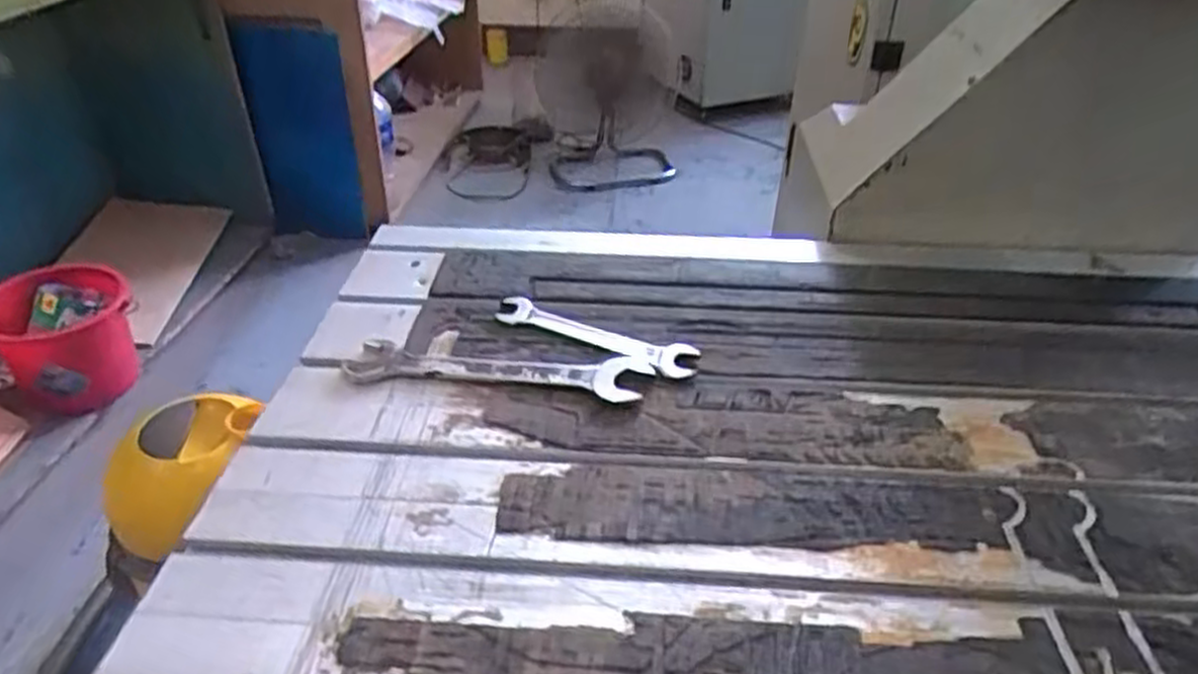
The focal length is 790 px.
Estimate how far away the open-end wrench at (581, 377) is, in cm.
66.1
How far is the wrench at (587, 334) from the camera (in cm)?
70.3
